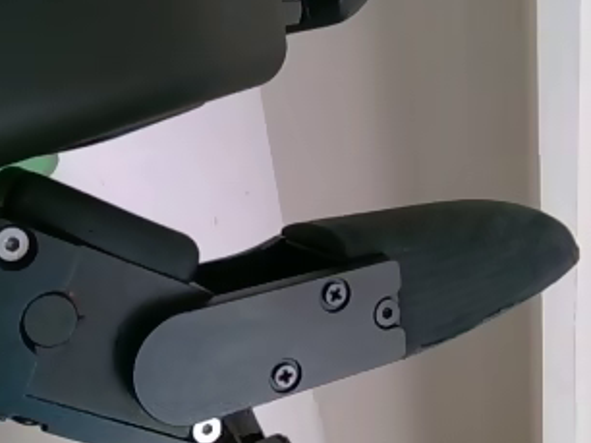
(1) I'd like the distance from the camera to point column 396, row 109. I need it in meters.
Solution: 0.621
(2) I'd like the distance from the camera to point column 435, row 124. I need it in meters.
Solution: 0.619
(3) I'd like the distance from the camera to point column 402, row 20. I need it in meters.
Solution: 0.591
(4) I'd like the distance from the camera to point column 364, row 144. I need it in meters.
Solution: 0.640
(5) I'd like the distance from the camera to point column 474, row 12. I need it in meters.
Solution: 0.578
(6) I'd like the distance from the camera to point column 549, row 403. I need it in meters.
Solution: 0.663
